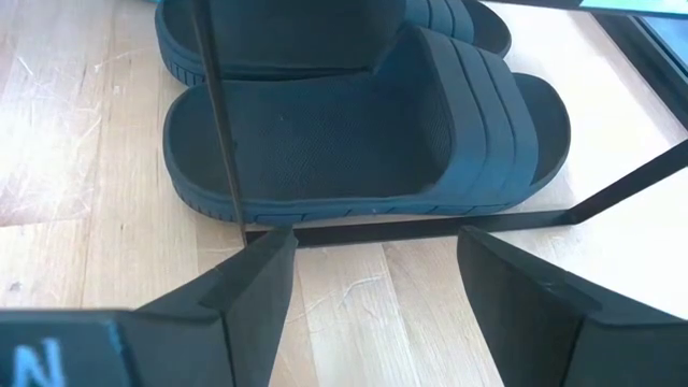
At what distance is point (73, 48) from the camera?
0.714 ft

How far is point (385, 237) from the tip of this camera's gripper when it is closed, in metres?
0.09

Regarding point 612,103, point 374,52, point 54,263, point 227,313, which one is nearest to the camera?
point 227,313

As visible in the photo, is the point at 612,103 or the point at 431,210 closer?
the point at 431,210

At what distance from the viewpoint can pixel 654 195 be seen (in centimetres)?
25.4

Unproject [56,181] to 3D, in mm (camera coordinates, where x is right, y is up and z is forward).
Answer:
(-146, 7, 176)

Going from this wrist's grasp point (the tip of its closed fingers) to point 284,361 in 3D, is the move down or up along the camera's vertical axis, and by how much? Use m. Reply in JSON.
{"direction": "down", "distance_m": 0.057}

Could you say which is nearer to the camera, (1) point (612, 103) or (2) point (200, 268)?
(2) point (200, 268)

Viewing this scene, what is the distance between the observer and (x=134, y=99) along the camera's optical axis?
208 mm

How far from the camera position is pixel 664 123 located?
0.981 feet

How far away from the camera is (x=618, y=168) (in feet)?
0.86

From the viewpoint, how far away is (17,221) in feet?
0.54

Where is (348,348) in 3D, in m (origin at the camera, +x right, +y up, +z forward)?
(0.002, -0.073, 0.164)

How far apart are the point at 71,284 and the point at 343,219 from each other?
131 mm

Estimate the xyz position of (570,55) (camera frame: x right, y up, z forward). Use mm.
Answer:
(211, 130, 323)

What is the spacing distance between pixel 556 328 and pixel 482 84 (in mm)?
160

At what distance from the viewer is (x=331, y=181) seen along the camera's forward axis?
18.0cm

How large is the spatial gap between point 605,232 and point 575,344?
216mm

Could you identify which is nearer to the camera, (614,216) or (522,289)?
(522,289)

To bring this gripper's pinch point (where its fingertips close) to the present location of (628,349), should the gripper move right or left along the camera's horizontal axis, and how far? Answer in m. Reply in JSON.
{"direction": "right", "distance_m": 0.029}

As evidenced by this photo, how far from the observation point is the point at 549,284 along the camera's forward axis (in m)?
0.07

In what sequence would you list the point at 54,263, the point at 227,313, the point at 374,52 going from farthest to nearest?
the point at 374,52 → the point at 54,263 → the point at 227,313

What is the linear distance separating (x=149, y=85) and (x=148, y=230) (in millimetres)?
98

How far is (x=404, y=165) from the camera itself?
192 millimetres

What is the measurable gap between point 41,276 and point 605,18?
0.51 metres

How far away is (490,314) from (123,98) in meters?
0.22

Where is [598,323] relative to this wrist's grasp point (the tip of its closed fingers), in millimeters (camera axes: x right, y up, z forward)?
(29, -2, -55)
